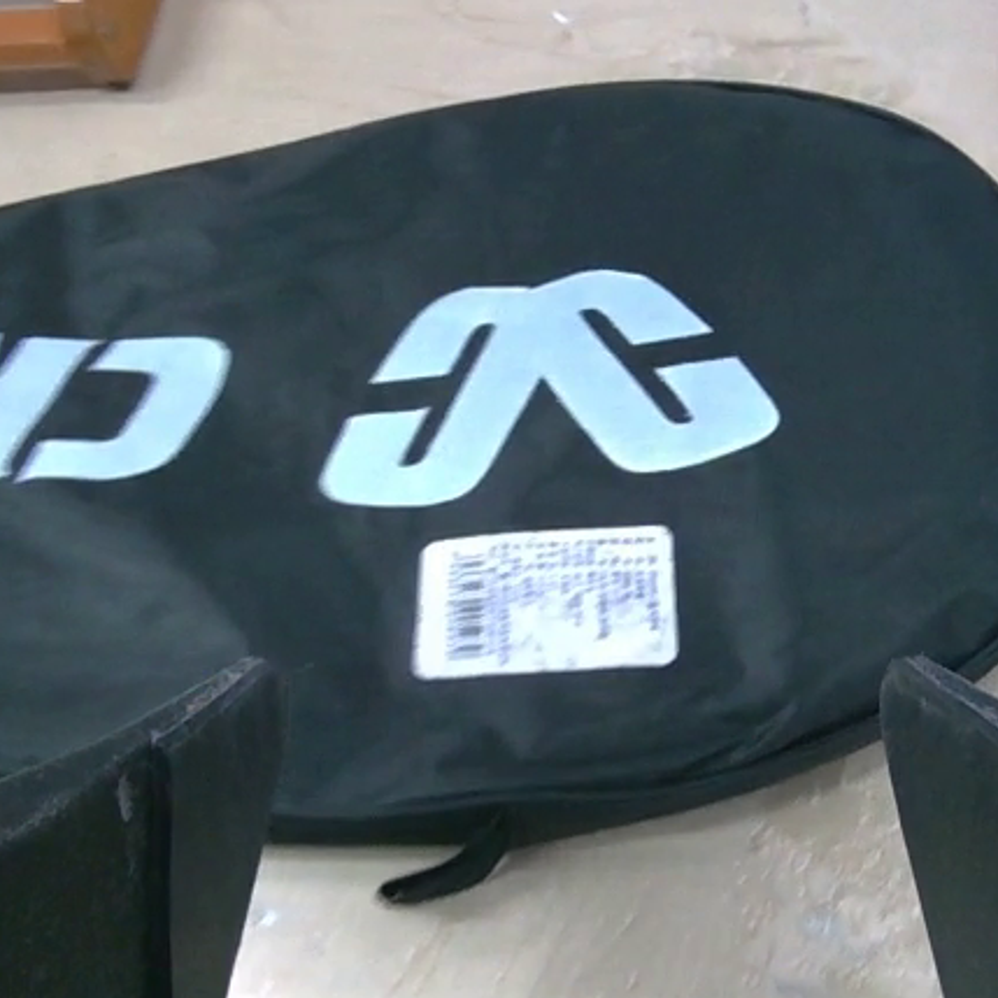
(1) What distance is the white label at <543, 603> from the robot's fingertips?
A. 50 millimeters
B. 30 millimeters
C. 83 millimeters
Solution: C
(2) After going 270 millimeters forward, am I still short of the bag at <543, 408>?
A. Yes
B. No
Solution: B
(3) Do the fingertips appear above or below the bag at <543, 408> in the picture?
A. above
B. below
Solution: B
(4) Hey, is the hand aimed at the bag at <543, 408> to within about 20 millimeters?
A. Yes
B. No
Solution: B
